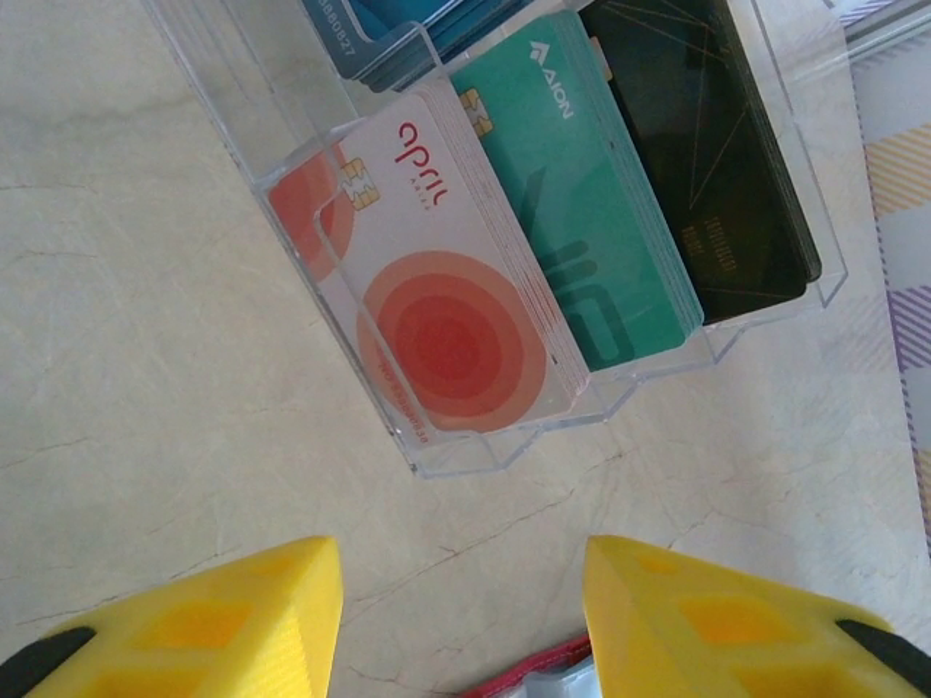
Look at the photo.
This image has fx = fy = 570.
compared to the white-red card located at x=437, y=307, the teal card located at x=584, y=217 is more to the right in this shot.
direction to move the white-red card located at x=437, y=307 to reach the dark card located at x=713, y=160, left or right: right
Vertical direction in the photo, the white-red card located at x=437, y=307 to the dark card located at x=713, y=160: up.
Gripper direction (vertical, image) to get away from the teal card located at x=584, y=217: down.
